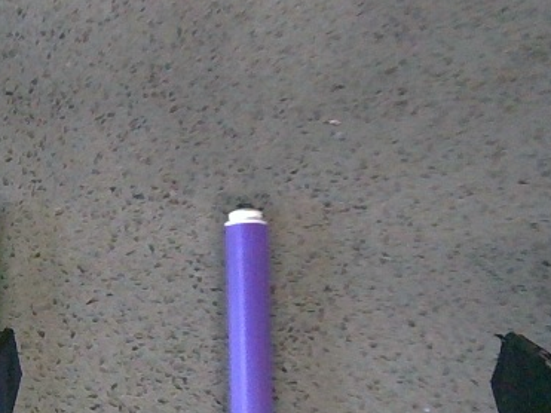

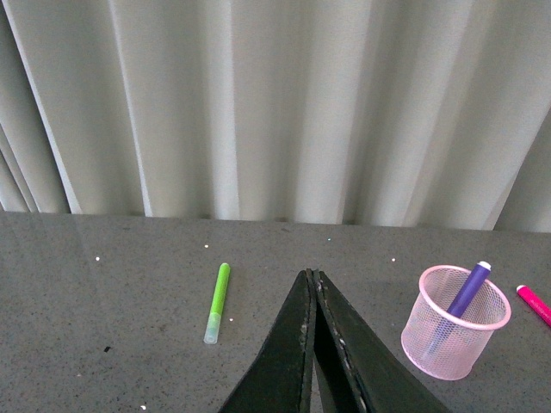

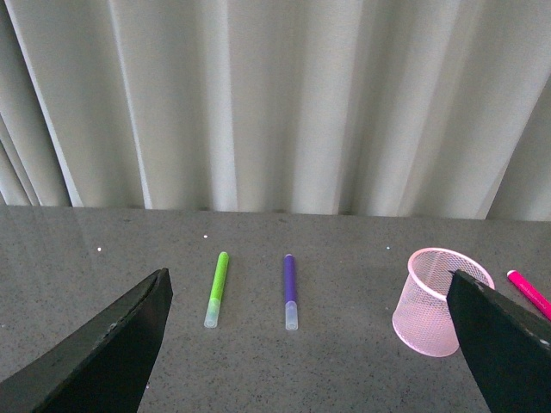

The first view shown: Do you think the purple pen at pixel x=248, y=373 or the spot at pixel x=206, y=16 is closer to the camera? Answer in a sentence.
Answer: The purple pen at pixel x=248, y=373 is in front.
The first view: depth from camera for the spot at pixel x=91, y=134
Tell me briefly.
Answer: 219 mm.
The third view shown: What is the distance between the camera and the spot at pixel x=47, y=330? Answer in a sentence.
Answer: It's about 406 mm away.
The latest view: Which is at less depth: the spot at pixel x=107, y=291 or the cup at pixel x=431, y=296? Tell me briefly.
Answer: The cup at pixel x=431, y=296, it seems.
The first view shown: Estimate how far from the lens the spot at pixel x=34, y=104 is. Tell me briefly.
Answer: About 217 mm.
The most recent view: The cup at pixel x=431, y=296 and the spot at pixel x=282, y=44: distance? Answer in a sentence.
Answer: I get 406 mm.
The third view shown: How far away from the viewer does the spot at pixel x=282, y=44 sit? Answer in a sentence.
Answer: The depth is 515 mm.
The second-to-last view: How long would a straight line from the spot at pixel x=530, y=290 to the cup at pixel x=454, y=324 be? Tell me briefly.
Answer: Roughly 257 mm.
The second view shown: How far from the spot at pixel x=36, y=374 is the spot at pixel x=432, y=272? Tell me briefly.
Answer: Best guess: 452 mm.
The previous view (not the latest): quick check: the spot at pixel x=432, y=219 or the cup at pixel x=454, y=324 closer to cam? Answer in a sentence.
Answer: I'd say the cup at pixel x=454, y=324.
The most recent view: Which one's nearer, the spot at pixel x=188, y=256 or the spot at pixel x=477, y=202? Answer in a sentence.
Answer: The spot at pixel x=188, y=256 is nearer.
